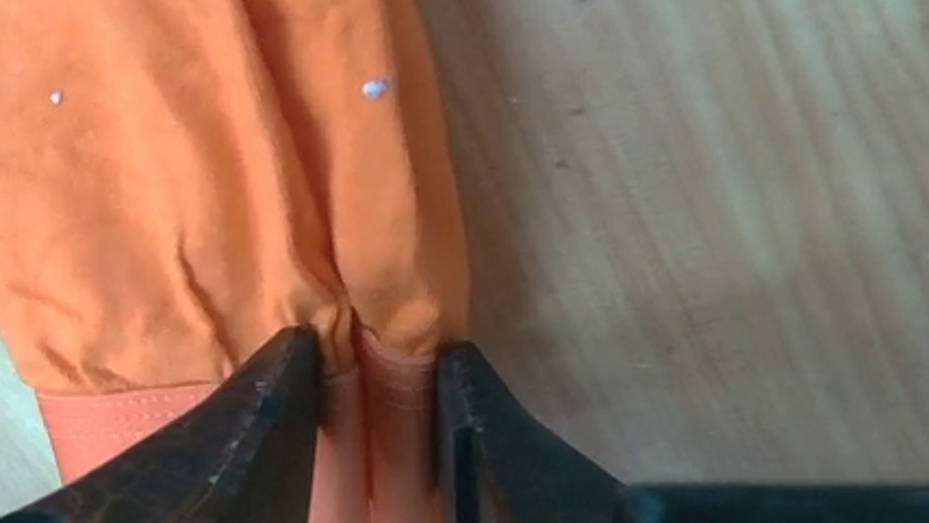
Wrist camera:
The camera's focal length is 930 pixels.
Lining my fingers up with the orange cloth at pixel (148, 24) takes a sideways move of 3 cm to the left.
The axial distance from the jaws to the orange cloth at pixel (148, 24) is 3 cm.
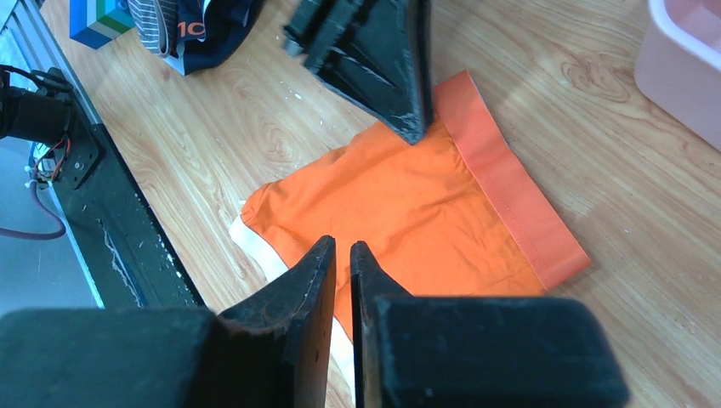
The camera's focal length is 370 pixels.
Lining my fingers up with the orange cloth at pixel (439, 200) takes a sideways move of 7 cm to the right.
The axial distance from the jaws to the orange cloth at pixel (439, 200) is 9 cm.
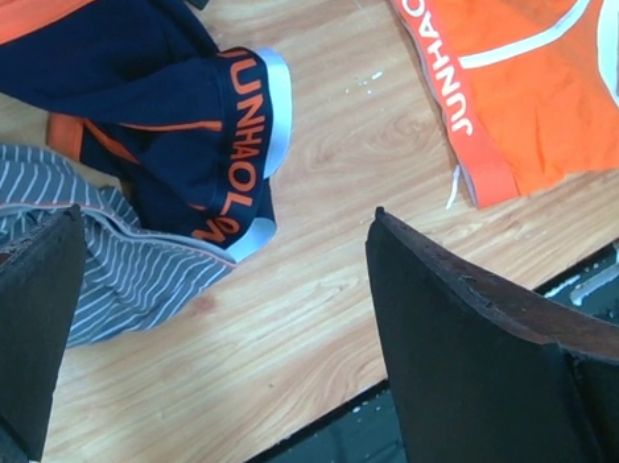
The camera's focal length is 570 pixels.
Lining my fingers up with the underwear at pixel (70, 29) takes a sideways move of 9 cm to the left.
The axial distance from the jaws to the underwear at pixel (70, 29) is 17 cm.
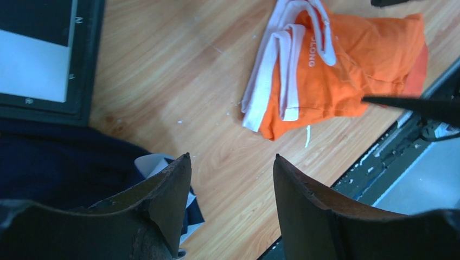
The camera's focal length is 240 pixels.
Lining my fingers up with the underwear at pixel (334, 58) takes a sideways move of 8 cm to the right.
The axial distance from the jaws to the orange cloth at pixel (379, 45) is 13 cm.
